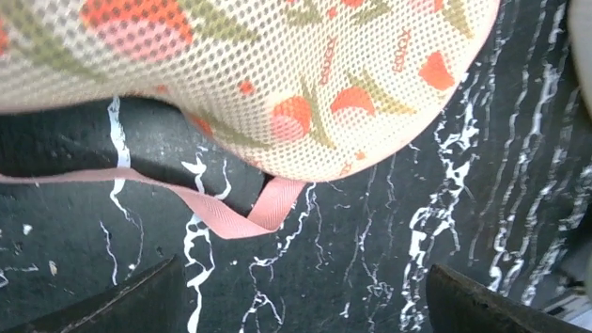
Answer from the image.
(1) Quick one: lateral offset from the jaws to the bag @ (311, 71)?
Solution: 0.3 centimeters right.
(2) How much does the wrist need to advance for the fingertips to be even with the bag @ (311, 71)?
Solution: 8.0 centimeters.
